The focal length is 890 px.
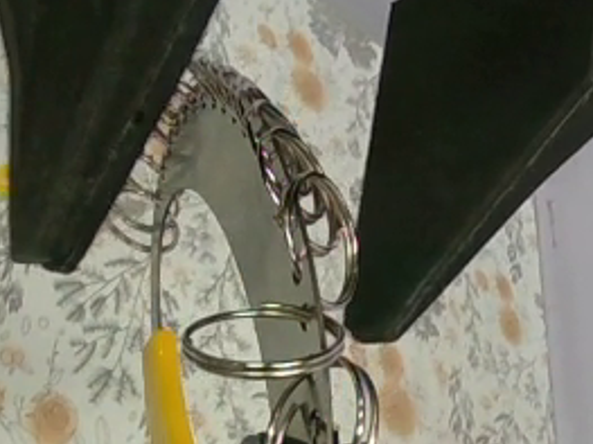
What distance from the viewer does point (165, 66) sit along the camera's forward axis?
115 millimetres

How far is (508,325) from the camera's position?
2.792 ft

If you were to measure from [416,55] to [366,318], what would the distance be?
53 mm

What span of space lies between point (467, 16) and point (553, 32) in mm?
21

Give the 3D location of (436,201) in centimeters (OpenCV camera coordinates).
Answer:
(2.5, -0.3, 16.2)

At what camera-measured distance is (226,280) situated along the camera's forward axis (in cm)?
60.8

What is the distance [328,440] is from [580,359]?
2.685 feet

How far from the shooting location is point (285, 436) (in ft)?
0.418

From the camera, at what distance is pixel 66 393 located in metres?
0.486

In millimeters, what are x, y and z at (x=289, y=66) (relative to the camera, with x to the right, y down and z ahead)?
(-5, -126, 757)

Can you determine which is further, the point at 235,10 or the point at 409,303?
the point at 235,10

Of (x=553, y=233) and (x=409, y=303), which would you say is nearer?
(x=409, y=303)

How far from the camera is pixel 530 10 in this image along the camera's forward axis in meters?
0.159

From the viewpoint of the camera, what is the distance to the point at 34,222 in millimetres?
124

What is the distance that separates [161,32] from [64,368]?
0.410 metres

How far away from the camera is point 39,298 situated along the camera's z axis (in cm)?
50.0

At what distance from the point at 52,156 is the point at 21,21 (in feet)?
0.076

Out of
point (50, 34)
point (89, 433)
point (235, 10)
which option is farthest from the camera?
point (235, 10)

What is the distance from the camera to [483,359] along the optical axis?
2.620ft

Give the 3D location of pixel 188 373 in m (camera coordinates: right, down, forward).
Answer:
(-0.068, 0.096, 0.552)

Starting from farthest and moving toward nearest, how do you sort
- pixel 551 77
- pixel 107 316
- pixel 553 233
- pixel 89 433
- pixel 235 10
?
1. pixel 553 233
2. pixel 235 10
3. pixel 107 316
4. pixel 89 433
5. pixel 551 77

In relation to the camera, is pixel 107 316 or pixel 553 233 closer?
pixel 107 316

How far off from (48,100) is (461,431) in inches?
26.02
